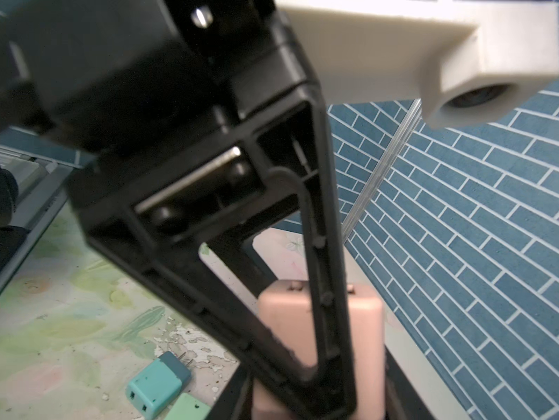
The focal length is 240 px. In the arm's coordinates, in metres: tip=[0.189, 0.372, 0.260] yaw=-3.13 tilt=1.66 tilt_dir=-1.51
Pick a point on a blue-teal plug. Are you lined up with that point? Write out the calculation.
Blue-teal plug: pixel (155, 387)
Spot straight below the gripper: below the picture
Error right in the picture ≈ -0.072 m
Error up in the picture ≈ 0.100 m
Picture right, in the arm's axes = (cos(yaw), sin(yaw)) = (cos(-3.13), sin(-3.13)) = (-1.000, -0.012)
Picture up, in the arm's axes = (-sin(yaw), cos(yaw)) = (0.012, -1.000)
Move = error right × picture right + error up × picture up = -0.072 × (-1.000, -0.012) + 0.100 × (0.012, -1.000) = (0.073, -0.099) m
Target = tip + move = (0.189, 0.372) + (0.073, -0.099) = (0.262, 0.273) m
Length of the move = √(0.073² + (-0.099)²) = 0.123 m
Lined up (within 0.02 m)? 0.123 ≥ 0.02, so no
